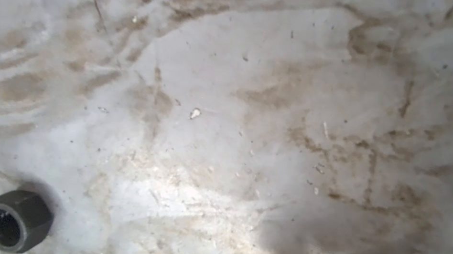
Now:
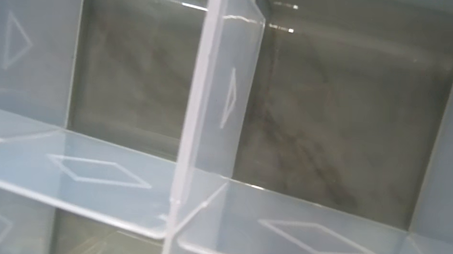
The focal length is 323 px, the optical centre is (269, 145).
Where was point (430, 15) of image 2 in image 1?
out of view
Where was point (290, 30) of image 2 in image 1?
out of view
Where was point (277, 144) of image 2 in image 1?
out of view
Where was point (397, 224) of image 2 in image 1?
out of view
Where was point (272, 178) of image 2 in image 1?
out of view
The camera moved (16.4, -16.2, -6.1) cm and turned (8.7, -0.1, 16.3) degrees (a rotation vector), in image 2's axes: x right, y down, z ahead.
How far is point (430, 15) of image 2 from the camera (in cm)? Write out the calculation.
Match in image 1: out of view, so can't triangulate
Depth by eye ≈ 11.7 cm
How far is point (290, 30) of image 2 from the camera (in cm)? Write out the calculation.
Match in image 1: out of view, so can't triangulate
Depth by eye ≈ 12.5 cm
